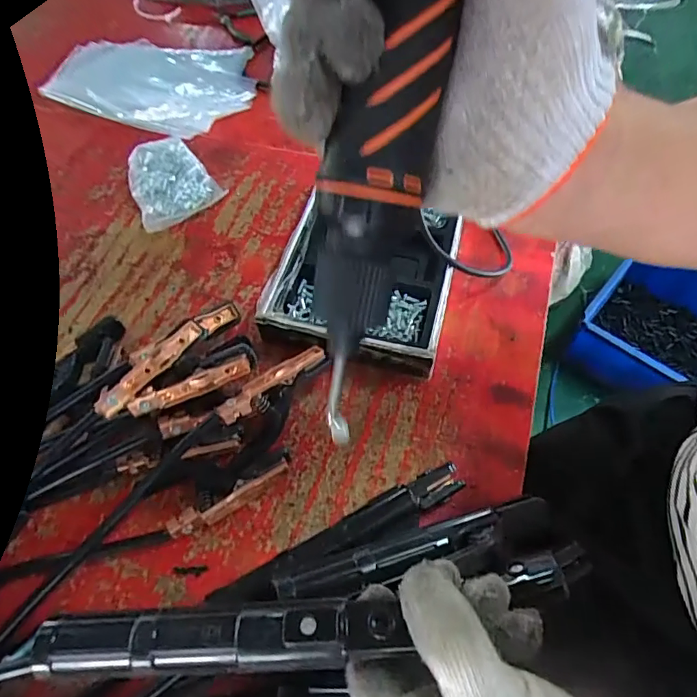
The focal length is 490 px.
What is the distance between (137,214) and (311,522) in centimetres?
37.7

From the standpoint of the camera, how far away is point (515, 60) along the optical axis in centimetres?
15.9

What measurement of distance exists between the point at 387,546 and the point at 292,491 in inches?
3.74

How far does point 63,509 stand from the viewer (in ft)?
1.249

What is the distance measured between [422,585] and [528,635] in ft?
0.201

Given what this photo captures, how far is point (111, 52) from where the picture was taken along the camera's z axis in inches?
26.53

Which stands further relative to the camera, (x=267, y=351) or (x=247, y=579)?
(x=267, y=351)

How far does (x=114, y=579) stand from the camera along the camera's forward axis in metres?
0.354

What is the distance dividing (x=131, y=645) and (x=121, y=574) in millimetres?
131

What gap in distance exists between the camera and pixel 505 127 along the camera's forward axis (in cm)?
17.4

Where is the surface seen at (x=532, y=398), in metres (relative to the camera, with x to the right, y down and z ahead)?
(0.156, 0.042, 0.418)

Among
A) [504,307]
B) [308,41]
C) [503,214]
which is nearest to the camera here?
[308,41]

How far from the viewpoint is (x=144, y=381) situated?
36.8 centimetres

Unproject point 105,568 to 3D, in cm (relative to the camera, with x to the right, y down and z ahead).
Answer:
(-17.7, 16.0, 35.8)

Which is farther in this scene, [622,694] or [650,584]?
[650,584]

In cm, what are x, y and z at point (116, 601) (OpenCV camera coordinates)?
(-16.3, 17.8, 34.6)

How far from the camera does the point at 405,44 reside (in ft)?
0.504

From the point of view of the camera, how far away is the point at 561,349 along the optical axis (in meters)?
1.213

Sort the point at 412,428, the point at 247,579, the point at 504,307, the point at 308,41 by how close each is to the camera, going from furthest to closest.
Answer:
the point at 504,307 > the point at 412,428 > the point at 247,579 > the point at 308,41

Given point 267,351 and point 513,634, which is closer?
point 513,634

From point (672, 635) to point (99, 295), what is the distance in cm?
56.1

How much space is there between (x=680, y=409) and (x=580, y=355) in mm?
806

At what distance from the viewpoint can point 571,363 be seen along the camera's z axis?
122.8cm
